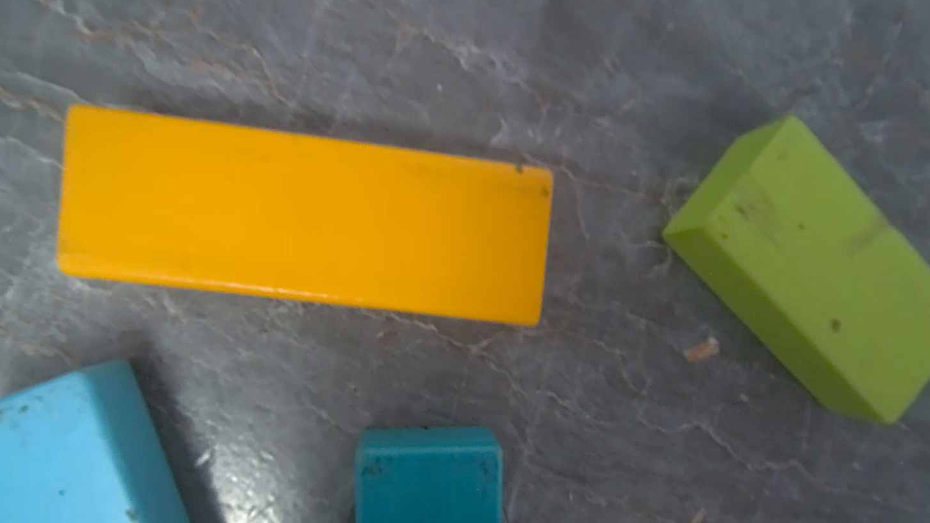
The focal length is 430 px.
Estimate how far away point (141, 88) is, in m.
0.09
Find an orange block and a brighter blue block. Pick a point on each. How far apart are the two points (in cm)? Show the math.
Orange block: at (203, 205), depth ≈ 8.0 cm
Brighter blue block: at (57, 459), depth ≈ 8.0 cm
Difference across the image ≈ 5.2 cm
Depth difference = 8.0 - 8.0 = 0.0 cm
Total distance = √(difference across the image² + depth difference²) = √(5.2² + 0.0²) = 5.2 cm
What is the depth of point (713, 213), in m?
0.09
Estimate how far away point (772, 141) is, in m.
0.09
